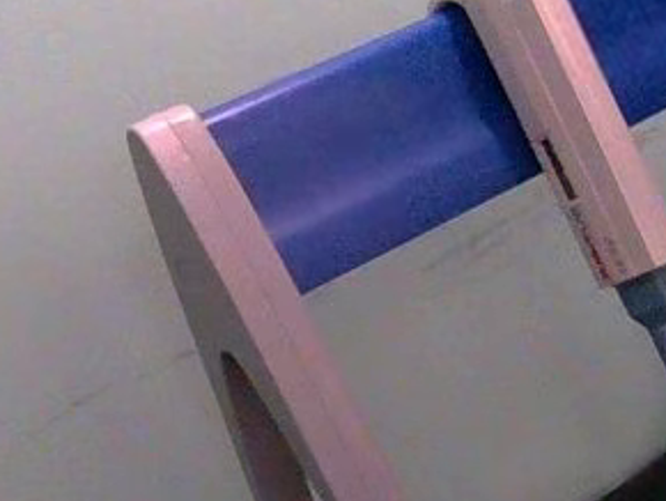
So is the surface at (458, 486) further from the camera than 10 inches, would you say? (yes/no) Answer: Yes
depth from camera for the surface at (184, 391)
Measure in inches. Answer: From the viewpoint of this photo, the surface at (184, 391) is 15.6 inches away.
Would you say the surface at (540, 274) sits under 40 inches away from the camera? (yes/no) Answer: Yes
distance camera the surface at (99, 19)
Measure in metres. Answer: Relative to the camera, the surface at (99, 19) sits at a depth of 0.398 metres.
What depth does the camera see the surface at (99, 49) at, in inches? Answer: The surface at (99, 49) lies at roughly 15.6 inches from the camera.
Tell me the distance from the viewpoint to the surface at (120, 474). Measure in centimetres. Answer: Looking through the camera, the surface at (120, 474) is about 38.5 centimetres away.
